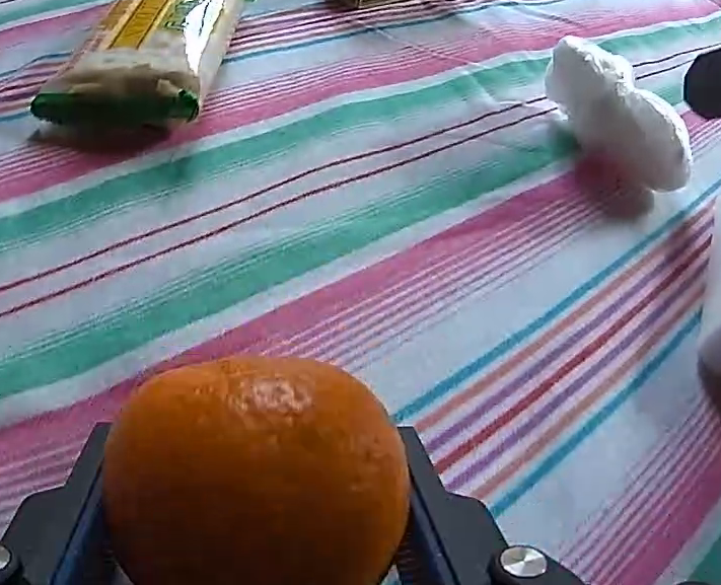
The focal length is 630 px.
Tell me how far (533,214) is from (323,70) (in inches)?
3.91

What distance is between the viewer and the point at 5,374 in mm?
125

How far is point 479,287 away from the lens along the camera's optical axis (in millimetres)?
173

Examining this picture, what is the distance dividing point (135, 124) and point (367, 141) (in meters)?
0.077

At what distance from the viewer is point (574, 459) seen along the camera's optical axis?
14.2 cm

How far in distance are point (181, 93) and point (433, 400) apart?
0.385ft

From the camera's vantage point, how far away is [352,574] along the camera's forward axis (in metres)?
0.085

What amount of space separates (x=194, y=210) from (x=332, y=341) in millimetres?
56

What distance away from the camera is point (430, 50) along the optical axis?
26.4cm

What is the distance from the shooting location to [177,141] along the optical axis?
188mm

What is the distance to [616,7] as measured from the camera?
1.196ft

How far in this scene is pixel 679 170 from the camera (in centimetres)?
20.4

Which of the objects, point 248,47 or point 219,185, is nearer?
point 219,185

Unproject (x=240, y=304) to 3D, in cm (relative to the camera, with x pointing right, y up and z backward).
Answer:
(-3.0, -0.3, -15.2)

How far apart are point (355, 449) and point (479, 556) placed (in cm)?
2.4

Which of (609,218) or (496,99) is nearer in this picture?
(609,218)

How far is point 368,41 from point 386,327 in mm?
156

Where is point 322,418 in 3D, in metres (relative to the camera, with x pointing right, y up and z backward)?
(-0.005, -0.018, -0.089)

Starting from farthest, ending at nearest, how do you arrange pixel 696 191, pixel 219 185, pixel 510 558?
pixel 696 191, pixel 219 185, pixel 510 558

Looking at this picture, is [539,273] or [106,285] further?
[539,273]

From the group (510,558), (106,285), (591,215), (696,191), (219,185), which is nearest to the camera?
(510,558)

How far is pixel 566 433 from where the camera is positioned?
0.147m

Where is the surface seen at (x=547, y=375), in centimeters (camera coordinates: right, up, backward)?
(4.9, -2.1, -15.7)
